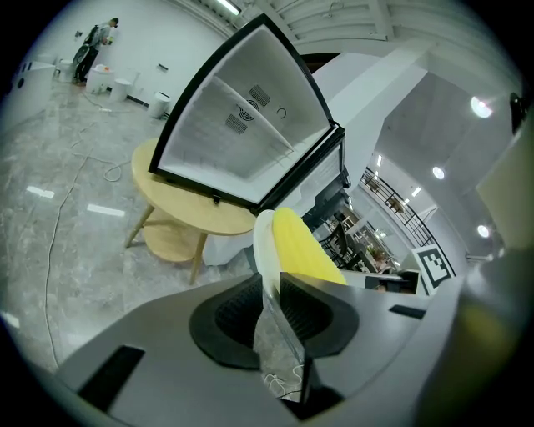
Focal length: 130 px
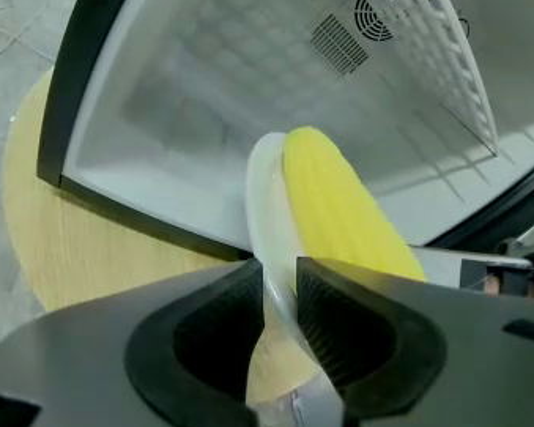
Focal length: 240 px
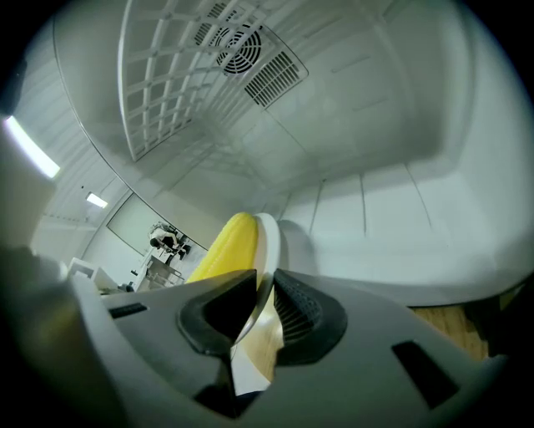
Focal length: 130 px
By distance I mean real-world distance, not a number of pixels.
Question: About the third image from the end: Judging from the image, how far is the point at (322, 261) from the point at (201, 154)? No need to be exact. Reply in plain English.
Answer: The point at (322, 261) and the point at (201, 154) are 0.55 m apart.

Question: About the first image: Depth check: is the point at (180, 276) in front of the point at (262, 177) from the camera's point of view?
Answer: No.

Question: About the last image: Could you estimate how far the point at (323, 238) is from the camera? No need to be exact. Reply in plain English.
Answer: Looking through the camera, the point at (323, 238) is about 0.14 m away.

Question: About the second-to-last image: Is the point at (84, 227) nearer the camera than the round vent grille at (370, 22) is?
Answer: Yes.

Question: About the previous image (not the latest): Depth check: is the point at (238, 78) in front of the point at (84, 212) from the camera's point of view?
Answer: No.

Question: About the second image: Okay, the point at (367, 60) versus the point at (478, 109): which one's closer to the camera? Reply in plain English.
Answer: Of the point at (367, 60) and the point at (478, 109), the camera is closer to the point at (478, 109).

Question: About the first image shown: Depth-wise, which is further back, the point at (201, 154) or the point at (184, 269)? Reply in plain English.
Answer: Given the point at (201, 154) and the point at (184, 269), the farther one from the lens is the point at (184, 269).

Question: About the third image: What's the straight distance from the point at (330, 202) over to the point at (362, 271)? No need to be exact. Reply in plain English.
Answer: The distance of the point at (330, 202) from the point at (362, 271) is about 0.10 m.

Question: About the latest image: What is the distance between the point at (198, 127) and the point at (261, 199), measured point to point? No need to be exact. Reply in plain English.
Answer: As the crow flies, the point at (198, 127) to the point at (261, 199) is 0.23 m.

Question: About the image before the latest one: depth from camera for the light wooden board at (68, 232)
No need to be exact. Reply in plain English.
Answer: The camera sees the light wooden board at (68, 232) at a depth of 0.18 m.

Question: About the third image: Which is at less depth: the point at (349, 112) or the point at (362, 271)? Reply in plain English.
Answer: Weighing the point at (349, 112) against the point at (362, 271) for camera distance, the nearer is the point at (362, 271).

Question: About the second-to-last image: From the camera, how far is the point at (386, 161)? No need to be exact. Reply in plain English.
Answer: The distance from the camera to the point at (386, 161) is 0.36 m.

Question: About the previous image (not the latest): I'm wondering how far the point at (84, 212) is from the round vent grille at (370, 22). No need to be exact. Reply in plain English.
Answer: The vector from the round vent grille at (370, 22) to the point at (84, 212) has a length of 0.39 m.

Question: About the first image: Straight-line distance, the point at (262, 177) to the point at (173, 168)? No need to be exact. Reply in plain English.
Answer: The real-world distance between the point at (262, 177) and the point at (173, 168) is approximately 0.35 m.

